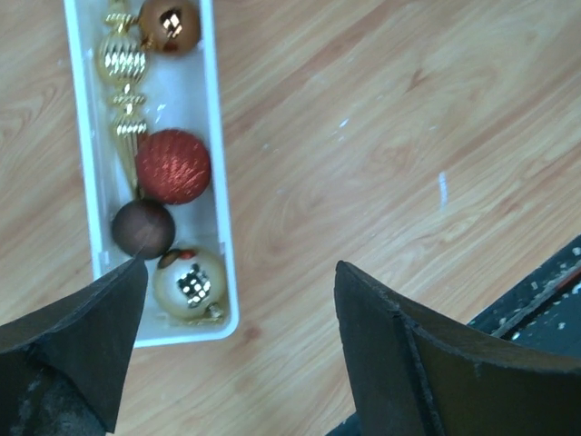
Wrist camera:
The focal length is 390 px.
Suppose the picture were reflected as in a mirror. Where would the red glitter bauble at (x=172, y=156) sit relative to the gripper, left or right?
Right.
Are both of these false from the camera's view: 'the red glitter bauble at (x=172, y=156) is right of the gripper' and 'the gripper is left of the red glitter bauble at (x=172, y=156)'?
Yes.
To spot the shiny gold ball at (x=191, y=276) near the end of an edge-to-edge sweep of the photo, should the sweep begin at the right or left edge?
Right.
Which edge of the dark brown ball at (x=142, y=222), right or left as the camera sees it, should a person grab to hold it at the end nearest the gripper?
Right.
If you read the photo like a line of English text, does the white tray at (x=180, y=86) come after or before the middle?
Before.
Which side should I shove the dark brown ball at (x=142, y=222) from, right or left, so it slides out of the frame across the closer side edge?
Right.
